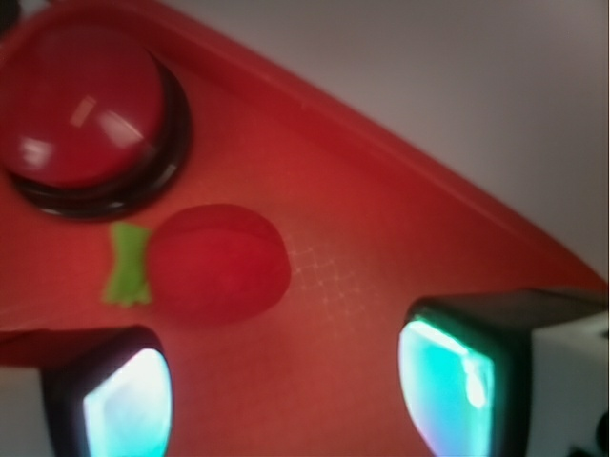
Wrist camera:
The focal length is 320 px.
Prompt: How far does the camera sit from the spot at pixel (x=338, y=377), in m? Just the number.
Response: 0.15

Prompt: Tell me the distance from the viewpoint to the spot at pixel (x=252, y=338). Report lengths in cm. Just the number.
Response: 14

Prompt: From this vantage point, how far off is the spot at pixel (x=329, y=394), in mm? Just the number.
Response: 145

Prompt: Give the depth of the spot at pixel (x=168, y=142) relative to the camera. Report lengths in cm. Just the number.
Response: 14

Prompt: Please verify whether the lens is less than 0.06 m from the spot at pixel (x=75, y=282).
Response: No.

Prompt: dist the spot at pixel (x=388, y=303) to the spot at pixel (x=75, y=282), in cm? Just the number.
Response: 15

